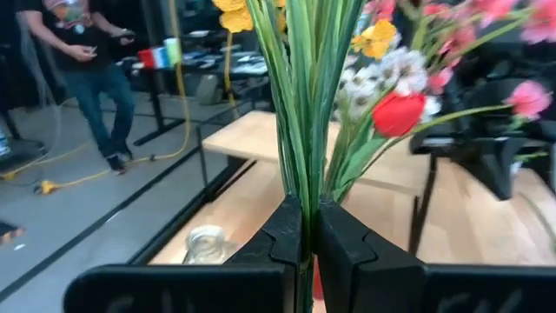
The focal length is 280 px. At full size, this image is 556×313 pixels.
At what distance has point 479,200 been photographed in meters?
0.603

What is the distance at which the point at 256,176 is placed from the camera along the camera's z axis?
0.711m

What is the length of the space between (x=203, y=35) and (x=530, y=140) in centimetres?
370.9

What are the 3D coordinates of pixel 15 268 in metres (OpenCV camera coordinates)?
(-1.472, 0.604, 1.548)

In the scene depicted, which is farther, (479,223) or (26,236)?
(26,236)

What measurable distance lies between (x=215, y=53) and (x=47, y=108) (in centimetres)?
279.8

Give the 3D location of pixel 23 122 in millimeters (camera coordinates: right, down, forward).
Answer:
(-3187, -460, 3453)

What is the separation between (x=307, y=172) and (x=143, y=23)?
4128 millimetres

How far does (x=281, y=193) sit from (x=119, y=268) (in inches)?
24.12

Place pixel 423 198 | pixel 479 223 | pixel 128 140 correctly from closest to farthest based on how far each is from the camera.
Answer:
pixel 423 198 < pixel 479 223 < pixel 128 140

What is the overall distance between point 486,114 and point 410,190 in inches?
5.46

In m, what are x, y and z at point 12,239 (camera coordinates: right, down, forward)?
(-1.669, 0.500, 1.736)

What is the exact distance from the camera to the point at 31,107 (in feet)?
11.344

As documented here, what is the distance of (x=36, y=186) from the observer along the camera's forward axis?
2.242 m

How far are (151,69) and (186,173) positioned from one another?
909mm

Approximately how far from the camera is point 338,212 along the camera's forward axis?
0.280ft

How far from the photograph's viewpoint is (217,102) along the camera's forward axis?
143.28 inches

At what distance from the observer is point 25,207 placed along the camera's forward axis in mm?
2010

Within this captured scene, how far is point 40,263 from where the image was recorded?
61.76 inches

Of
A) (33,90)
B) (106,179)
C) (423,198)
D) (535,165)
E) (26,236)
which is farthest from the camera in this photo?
(33,90)

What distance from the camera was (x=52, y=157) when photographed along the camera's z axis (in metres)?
2.666

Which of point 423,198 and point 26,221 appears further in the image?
point 26,221

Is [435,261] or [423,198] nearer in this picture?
[423,198]
